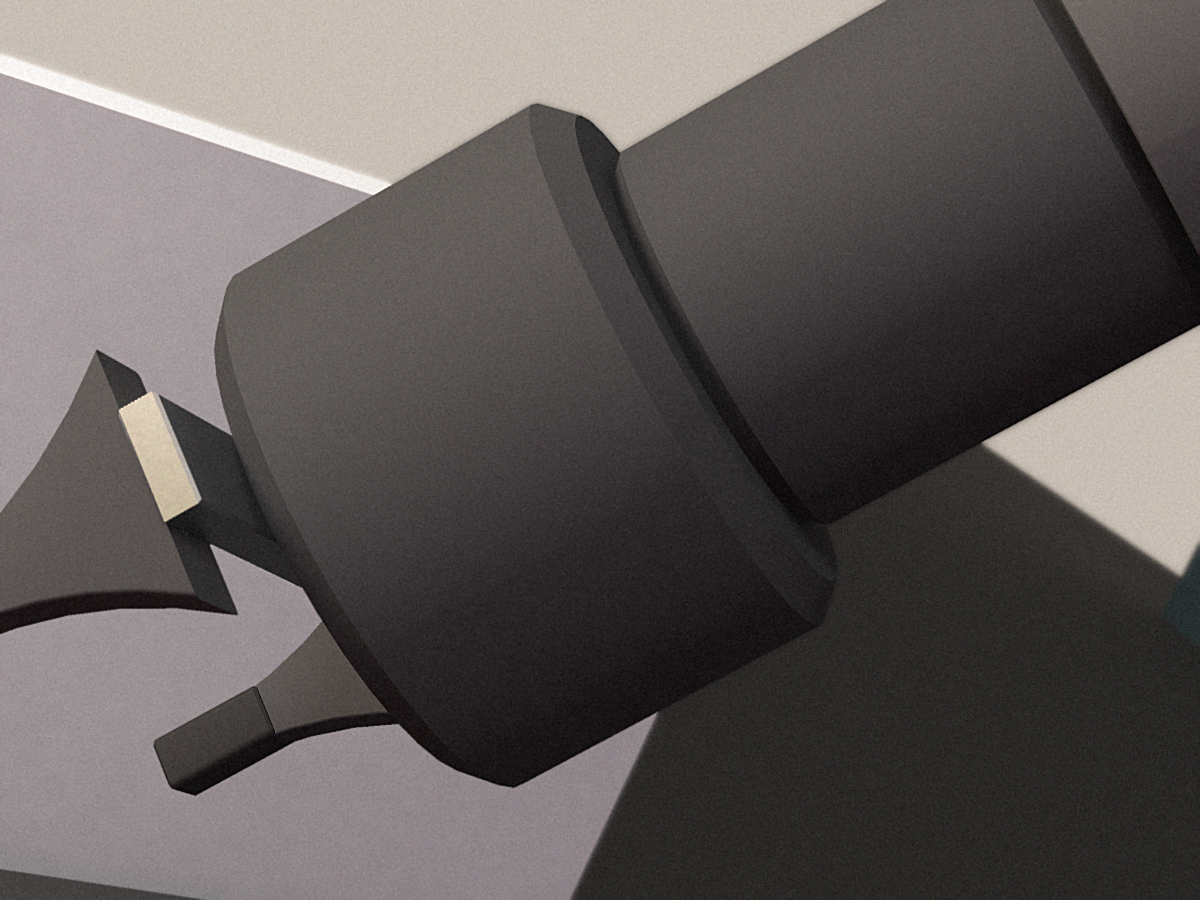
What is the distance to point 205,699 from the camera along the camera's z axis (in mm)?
691

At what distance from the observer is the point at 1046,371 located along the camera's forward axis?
0.409 metres

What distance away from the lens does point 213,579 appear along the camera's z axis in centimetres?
39.3

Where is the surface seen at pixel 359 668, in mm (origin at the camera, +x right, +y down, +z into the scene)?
(-32, 29, 407)

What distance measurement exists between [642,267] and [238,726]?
124 millimetres

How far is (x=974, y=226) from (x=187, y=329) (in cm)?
28.8

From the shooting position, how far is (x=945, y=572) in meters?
4.813

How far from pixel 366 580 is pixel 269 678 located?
97mm

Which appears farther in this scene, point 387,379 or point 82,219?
point 82,219

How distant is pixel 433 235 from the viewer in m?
0.407

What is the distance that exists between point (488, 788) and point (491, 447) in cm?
35.9

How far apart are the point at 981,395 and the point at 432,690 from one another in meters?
0.083

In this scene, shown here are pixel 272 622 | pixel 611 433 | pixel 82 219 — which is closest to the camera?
pixel 611 433

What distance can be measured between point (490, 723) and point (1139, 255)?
0.107 m

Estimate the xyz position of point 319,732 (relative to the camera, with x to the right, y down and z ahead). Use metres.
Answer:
(-0.045, 0.046, 0.493)

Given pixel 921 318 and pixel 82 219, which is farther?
pixel 82 219

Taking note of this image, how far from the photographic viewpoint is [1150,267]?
0.399m

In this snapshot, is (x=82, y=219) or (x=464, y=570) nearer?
(x=464, y=570)

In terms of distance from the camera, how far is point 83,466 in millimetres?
394

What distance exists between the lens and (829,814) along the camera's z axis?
10.834ft

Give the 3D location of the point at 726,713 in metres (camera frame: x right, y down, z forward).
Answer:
(0.146, 0.303, 3.503)

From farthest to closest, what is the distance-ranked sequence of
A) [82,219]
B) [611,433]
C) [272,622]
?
[272,622] > [82,219] > [611,433]

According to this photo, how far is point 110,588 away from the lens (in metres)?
0.390
